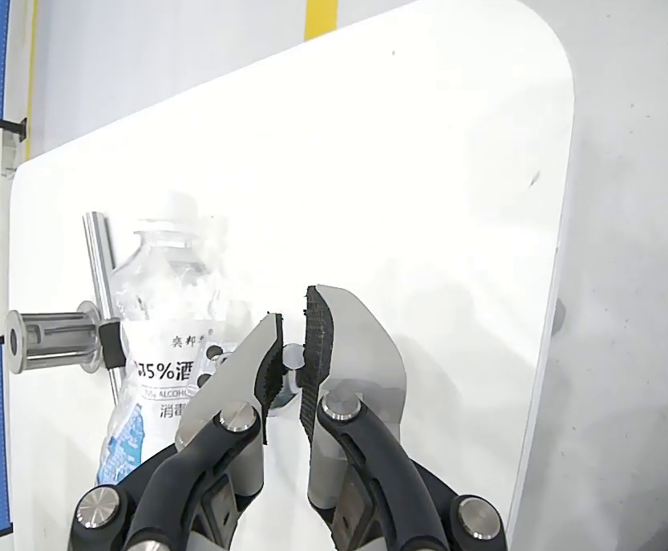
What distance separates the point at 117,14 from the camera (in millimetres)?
1655

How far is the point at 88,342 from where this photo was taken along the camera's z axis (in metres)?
0.27

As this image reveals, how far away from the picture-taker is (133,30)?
1572 millimetres

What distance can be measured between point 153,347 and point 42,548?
460mm

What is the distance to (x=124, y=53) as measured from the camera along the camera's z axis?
161.1 cm

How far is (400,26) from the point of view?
157 millimetres

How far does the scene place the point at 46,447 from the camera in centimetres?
37.6

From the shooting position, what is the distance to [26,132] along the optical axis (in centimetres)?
237.2

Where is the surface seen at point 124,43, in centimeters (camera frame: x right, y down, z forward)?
(-91.5, -101.3, 161.9)

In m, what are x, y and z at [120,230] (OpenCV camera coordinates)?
(-0.165, -0.035, 0.282)

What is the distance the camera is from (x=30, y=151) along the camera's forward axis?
2.33 m

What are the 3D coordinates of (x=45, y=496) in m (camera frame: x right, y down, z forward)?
(-0.335, 0.255, 0.385)

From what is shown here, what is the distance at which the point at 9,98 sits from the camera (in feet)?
7.54
